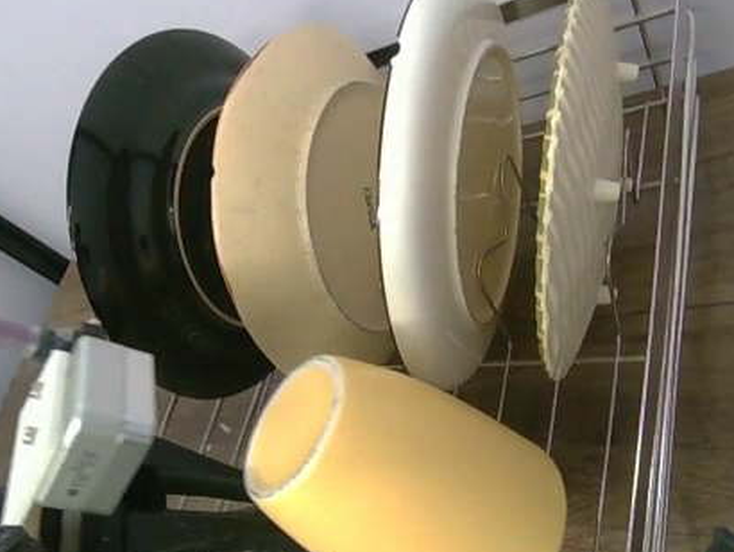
Comparing the spot at pixel (727, 45) and the spot at pixel (357, 350), the more distant object is the spot at pixel (727, 45).
From where the picture was taken, the spot at pixel (27, 210) is about 81.5 centimetres away.
Between the spot at pixel (308, 61) and the spot at pixel (507, 8), the lens is nearest to the spot at pixel (308, 61).
